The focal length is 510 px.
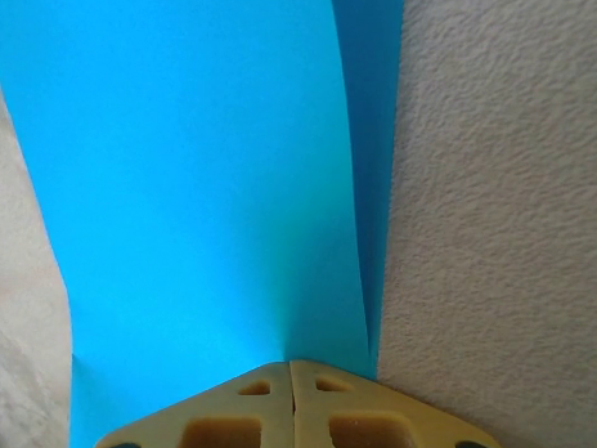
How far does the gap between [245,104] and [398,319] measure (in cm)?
3.7

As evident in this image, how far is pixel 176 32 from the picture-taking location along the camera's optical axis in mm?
72

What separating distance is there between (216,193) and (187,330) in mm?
40

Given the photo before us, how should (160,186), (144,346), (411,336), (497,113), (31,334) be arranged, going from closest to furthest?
(497,113)
(411,336)
(160,186)
(144,346)
(31,334)

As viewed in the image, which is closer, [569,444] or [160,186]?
[569,444]

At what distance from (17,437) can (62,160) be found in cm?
28.8

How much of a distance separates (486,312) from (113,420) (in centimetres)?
13.6

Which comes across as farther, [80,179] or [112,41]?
[80,179]

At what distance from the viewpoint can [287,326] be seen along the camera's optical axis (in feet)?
0.29

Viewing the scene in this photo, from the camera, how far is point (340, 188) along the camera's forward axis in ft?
0.22

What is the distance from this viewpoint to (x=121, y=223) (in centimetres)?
10.8

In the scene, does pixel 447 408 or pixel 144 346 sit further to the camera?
pixel 144 346

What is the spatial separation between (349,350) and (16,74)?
0.09m

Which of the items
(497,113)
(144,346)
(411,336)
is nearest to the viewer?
(497,113)

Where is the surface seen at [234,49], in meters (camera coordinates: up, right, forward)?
(0.023, -0.009, 0.067)

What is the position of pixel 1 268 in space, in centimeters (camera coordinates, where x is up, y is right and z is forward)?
(-1.6, -10.8, 18.4)

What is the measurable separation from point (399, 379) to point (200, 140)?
48 millimetres

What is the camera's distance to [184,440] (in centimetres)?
6.8

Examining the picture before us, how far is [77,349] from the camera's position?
156 millimetres

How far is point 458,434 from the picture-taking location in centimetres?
6.7

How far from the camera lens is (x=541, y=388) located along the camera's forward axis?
0.204 feet

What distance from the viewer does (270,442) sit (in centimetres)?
6.6

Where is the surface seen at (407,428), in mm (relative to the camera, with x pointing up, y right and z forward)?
(-28, 15, 70)
